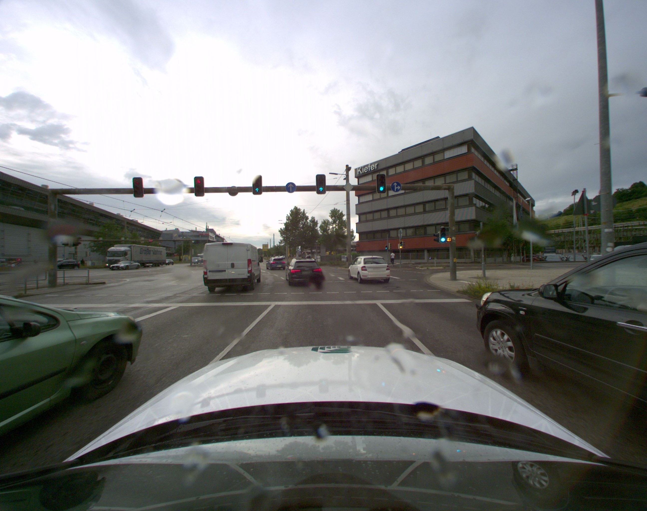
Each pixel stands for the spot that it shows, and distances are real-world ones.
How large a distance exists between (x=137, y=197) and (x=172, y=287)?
505 centimetres

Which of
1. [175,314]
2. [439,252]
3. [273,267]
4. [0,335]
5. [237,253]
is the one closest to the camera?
[0,335]

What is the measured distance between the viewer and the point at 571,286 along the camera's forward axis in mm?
2195

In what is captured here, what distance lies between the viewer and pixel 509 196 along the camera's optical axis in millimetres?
54433

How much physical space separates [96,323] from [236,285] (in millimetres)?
7727

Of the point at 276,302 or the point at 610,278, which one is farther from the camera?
the point at 276,302

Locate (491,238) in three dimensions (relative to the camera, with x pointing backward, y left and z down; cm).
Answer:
(-3330, -2246, -206)

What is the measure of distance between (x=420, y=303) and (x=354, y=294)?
2.67m

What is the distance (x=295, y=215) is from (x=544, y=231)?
36.9 metres

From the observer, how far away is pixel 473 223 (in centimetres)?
3646

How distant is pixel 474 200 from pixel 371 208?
18427 mm

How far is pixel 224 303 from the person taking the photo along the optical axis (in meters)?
8.17

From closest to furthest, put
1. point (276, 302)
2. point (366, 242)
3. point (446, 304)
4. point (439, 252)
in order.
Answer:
point (446, 304)
point (276, 302)
point (439, 252)
point (366, 242)

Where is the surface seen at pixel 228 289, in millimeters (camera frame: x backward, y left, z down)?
(-10227, 4199, 1469)

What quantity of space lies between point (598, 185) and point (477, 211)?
35.0m

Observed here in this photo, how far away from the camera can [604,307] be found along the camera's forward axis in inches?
80.9

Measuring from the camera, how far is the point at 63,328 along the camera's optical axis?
7.60 feet

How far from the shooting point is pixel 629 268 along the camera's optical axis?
6.62 feet

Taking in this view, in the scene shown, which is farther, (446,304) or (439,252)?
(439,252)

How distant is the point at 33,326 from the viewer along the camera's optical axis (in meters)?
2.15

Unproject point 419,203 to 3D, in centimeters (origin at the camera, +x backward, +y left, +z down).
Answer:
(-4233, -1606, -873)

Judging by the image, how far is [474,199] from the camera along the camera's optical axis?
36.7m

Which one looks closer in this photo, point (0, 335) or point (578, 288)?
point (0, 335)
